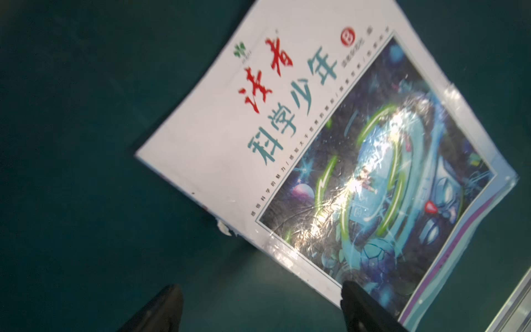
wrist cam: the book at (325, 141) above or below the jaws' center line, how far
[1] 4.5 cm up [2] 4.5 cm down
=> 1
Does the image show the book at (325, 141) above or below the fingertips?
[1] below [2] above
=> 2
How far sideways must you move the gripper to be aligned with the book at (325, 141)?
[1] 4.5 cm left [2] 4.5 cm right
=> 2
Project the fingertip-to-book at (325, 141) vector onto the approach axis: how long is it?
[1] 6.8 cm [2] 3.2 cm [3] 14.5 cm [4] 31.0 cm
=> 1
